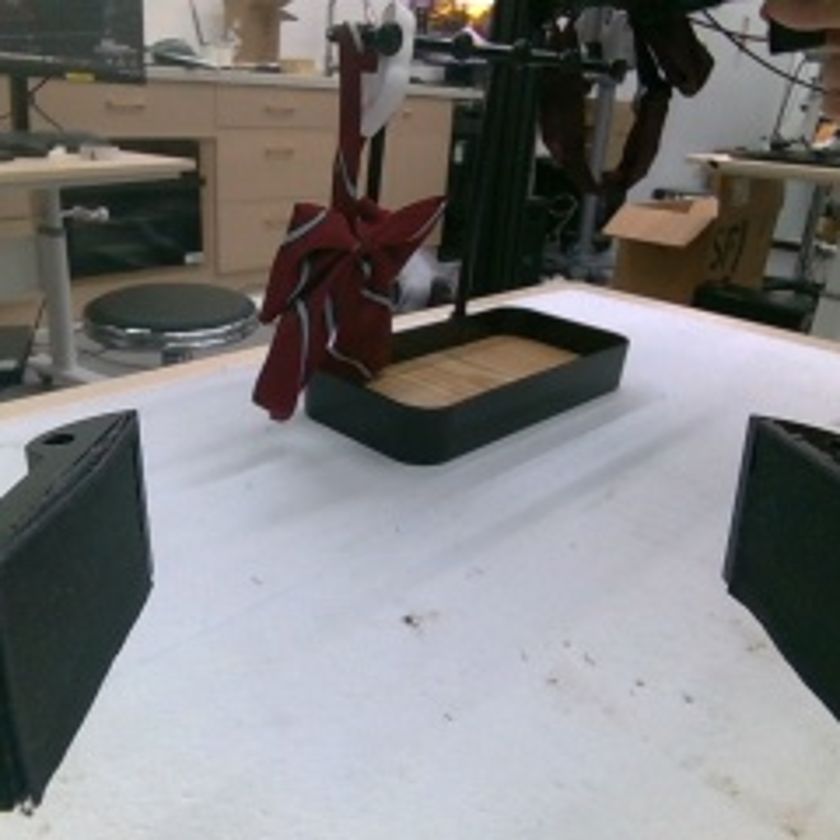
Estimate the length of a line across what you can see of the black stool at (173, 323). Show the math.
True size: about 29.6 cm
Endpoints: (85, 323), (257, 323)
Apparent size = 257 - 85 = 172 px
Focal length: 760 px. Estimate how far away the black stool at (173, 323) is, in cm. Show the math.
Distance = focal length * true size / apparent size = 760 * 29.6 / 172 = 130.8 cm
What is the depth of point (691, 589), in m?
0.280
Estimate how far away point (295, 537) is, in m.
0.300
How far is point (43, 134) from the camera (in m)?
1.772
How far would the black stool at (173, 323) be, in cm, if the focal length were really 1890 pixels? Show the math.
Distance = focal length * true size / apparent size = 1890 * 29.6 / 172 = 325.3 cm
